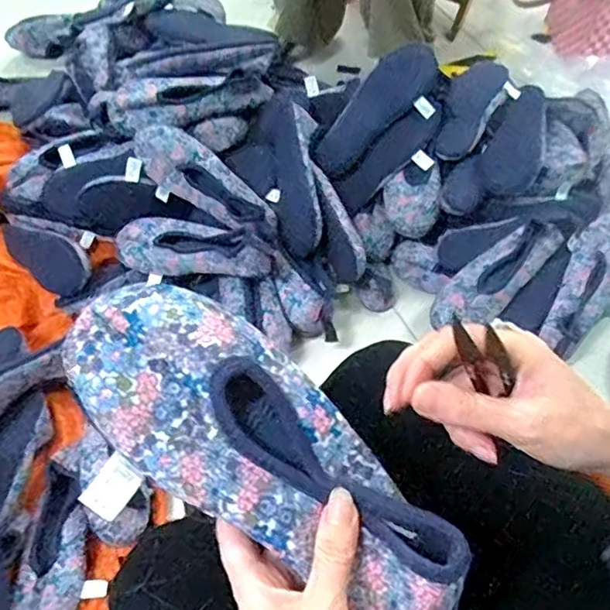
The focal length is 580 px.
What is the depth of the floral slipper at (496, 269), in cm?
94.7
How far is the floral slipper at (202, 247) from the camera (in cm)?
95.9
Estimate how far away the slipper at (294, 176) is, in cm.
100.8
